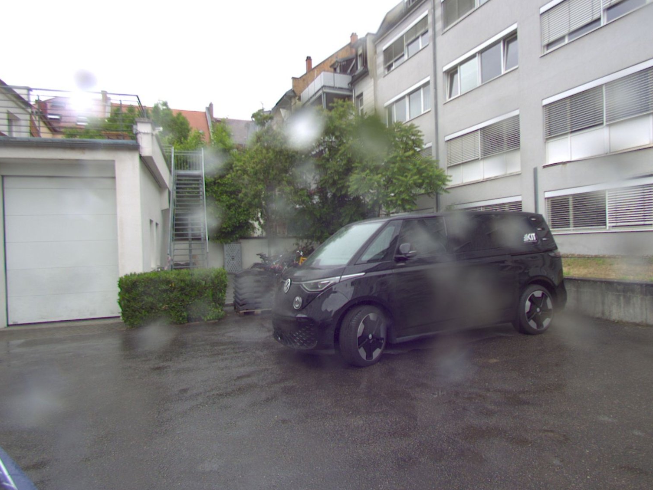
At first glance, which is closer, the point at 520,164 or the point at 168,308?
the point at 168,308

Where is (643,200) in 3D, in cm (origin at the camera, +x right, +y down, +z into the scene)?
(878, -120, 1172)

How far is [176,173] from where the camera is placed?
1826 centimetres

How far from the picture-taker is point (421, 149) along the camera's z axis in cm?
1906

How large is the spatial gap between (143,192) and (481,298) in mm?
8415

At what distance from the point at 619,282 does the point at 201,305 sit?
7.50m

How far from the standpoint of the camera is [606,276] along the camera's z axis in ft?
24.6

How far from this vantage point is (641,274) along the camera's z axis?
7331 millimetres

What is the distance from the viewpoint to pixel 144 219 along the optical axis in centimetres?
1070

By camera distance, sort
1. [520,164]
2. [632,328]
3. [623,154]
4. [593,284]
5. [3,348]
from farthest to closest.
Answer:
[520,164] → [623,154] → [3,348] → [593,284] → [632,328]

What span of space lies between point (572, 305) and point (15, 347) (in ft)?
38.5

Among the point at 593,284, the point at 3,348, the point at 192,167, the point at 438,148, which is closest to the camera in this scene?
the point at 593,284

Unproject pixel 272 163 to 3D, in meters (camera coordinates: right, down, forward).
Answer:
(-2.16, -3.18, 17.48)

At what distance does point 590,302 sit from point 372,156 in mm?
11283

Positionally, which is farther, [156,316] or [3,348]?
[3,348]

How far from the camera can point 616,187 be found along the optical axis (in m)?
12.4

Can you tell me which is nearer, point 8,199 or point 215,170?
point 8,199

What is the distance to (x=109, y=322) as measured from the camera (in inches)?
405

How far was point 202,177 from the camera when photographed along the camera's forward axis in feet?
61.5

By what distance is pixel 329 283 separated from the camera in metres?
5.22

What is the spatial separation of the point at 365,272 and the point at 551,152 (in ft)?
39.6

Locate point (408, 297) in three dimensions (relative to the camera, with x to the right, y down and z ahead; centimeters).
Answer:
(106, 65, 552)

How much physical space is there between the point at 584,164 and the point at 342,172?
28.5ft
